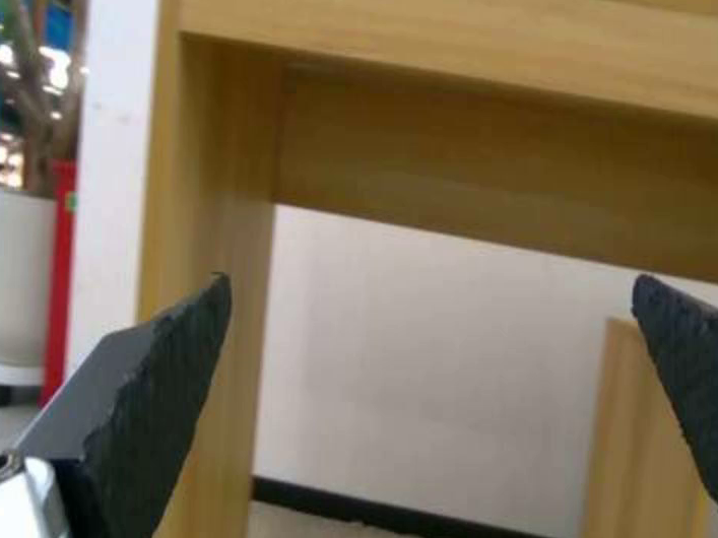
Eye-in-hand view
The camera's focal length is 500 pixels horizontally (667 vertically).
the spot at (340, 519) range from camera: 1.146 m.
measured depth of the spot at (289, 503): 1.168 m.
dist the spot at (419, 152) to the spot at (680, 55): 0.391 m.
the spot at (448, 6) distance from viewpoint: 0.483 m.
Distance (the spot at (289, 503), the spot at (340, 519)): 0.127 m.
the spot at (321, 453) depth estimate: 1.165 m.
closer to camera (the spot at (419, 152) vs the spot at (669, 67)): The spot at (669, 67).
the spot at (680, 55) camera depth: 0.445 m.
